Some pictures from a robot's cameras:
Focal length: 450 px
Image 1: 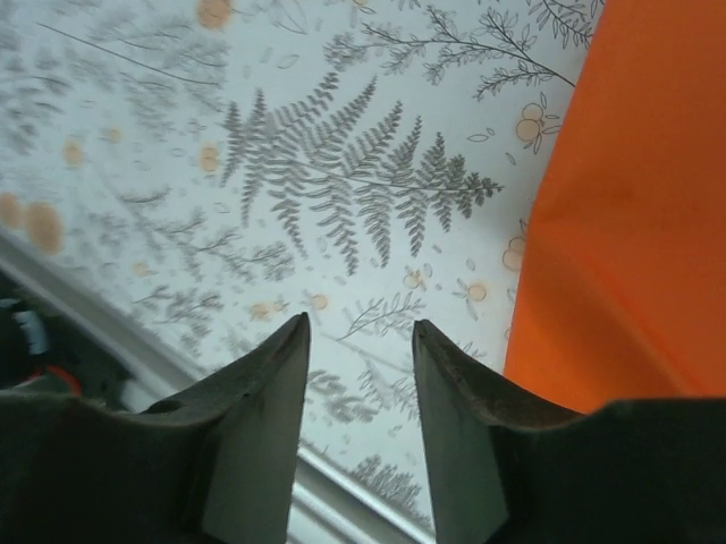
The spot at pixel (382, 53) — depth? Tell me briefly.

21.7 cm from the camera.

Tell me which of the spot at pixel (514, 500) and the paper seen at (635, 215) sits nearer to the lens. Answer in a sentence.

The spot at pixel (514, 500) is nearer.

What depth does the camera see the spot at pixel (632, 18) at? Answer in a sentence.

I'd estimate 17.8 cm.

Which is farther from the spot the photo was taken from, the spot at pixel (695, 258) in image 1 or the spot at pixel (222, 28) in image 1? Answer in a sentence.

It's the spot at pixel (222, 28) in image 1.

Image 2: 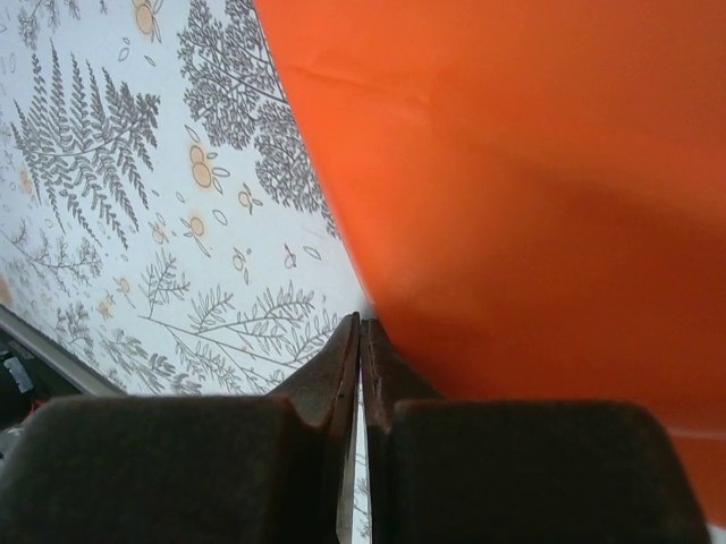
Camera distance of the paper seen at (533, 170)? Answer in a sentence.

That's 10.5 cm.

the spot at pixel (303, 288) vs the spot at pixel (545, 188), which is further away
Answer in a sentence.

That would be the spot at pixel (303, 288).

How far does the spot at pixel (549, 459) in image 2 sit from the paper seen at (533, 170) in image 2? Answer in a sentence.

I'd say 8.7 cm.

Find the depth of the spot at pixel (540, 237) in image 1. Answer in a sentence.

Its depth is about 20.6 cm.

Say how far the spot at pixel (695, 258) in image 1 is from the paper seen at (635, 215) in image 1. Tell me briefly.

Just about 2.9 cm.

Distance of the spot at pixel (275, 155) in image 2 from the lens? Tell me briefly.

Approximately 15.0 cm.

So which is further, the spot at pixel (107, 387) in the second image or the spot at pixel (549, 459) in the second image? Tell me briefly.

Farther: the spot at pixel (107, 387) in the second image

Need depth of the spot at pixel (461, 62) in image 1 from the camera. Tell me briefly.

Somewhere near 20.5 cm.

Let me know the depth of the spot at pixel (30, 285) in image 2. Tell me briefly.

About 34.0 cm from the camera.

